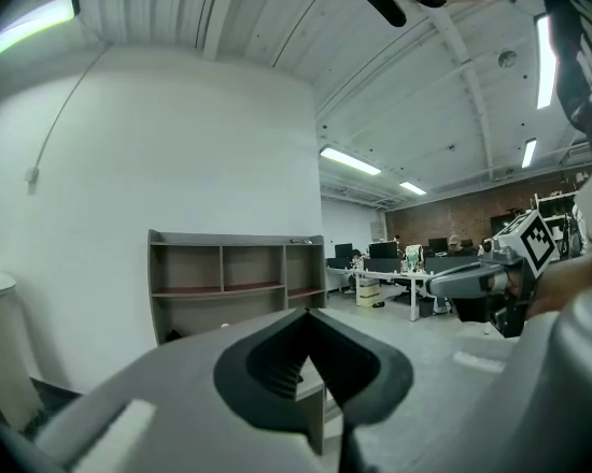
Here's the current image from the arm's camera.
What's the z-distance of the point at (x=363, y=276) from the camera in feet? Just the number. -> 10.2
What's the z-distance of the point at (x=369, y=267) from the camera in feet? Just the number. -> 9.3
What's the z-distance of the point at (x=346, y=278) from the camera in feet? Just the number. -> 14.1
What's the z-distance of the point at (x=384, y=285) from the camera in feet? Just the number. -> 14.4
What's the z-distance of the point at (x=249, y=189) from the camera in feet? Just the number. -> 2.9
What's the z-distance of the point at (x=403, y=301) from the camera in feet? Just the number. -> 9.5
